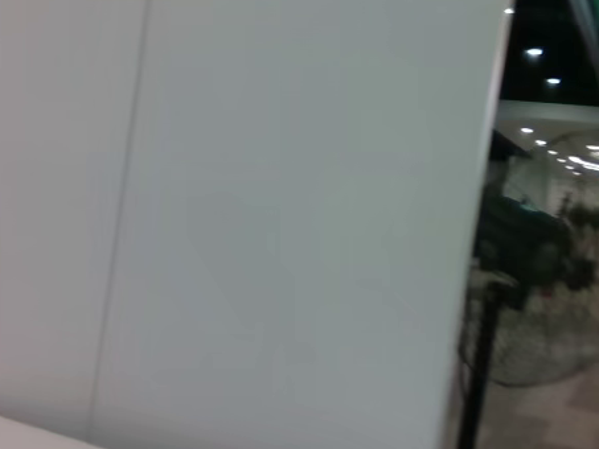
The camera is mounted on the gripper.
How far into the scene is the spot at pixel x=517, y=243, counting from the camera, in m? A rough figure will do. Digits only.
1.59

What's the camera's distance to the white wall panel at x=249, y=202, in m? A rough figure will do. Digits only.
0.85

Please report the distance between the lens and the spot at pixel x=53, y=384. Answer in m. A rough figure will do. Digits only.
0.93

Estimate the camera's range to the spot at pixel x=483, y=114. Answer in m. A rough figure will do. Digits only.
0.75

